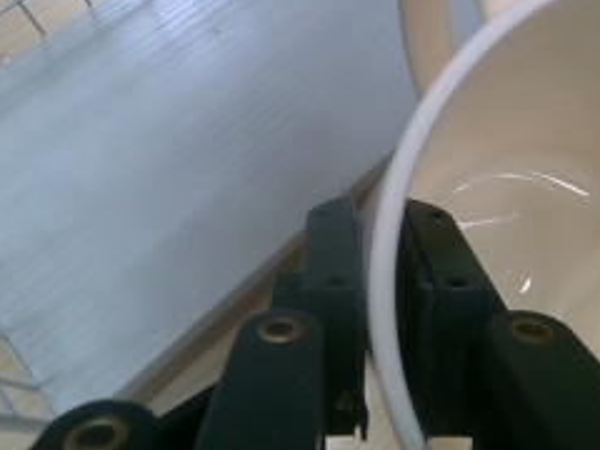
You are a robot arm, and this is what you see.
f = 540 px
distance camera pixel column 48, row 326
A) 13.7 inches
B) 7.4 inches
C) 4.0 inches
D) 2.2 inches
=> B
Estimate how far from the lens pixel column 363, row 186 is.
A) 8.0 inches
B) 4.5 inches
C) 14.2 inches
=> A
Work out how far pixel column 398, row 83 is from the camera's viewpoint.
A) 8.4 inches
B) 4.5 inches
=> A
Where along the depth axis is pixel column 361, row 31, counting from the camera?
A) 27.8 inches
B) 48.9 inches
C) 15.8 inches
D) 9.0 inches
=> D
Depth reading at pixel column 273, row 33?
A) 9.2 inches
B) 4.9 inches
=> A
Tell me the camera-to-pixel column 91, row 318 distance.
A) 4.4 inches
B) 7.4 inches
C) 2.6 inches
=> B
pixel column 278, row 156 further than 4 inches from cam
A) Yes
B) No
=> A
